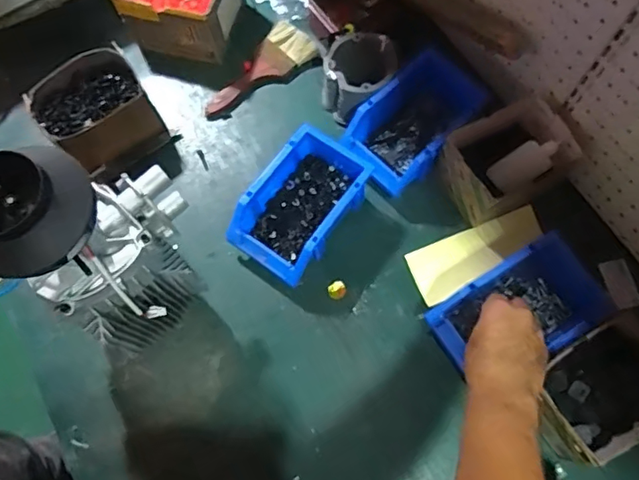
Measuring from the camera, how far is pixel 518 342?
19.79 inches

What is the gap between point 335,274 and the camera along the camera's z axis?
2.238 ft

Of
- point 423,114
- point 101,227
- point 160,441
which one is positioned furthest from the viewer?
point 423,114

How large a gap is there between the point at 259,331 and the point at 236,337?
0.03 m

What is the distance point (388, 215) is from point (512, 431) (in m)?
0.35

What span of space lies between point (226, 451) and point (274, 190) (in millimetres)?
335

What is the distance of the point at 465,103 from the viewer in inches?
28.50

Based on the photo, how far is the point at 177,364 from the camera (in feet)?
2.13

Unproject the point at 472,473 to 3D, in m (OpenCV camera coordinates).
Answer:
(0.116, 0.175, 0.382)

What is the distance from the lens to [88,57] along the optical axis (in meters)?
0.69

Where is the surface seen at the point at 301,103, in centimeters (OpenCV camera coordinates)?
(-2.7, -20.6, 76.9)

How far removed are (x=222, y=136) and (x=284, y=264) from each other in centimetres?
24.0

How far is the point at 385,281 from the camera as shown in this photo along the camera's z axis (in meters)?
0.67

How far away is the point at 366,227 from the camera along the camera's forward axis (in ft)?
2.29

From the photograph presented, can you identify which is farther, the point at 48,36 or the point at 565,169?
the point at 48,36

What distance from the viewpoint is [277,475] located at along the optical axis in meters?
0.60

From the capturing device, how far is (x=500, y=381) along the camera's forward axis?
0.47 meters

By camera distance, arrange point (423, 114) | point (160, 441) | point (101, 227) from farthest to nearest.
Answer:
1. point (423, 114)
2. point (160, 441)
3. point (101, 227)

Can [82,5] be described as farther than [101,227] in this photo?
Yes

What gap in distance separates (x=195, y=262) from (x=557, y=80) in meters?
0.52

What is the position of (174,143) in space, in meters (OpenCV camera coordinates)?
(-0.214, -0.142, 0.747)

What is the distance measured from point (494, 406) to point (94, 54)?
65.6 cm

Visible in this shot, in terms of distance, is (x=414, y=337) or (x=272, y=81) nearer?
(x=414, y=337)
